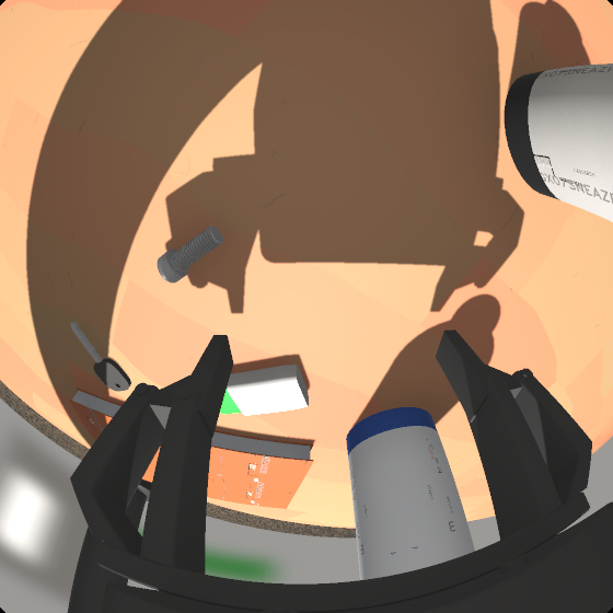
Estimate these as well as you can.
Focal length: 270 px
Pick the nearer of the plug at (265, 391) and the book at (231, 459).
The plug.
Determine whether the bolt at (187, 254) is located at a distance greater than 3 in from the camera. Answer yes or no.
yes
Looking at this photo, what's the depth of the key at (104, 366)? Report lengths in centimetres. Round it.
The key at (104, 366) sits about 13 cm away.
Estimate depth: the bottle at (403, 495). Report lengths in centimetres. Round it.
Somewhere near 10 cm.
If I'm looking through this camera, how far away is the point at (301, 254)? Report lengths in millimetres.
Close to 101 mm.
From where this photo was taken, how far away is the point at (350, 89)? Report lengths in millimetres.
About 69 mm from the camera.
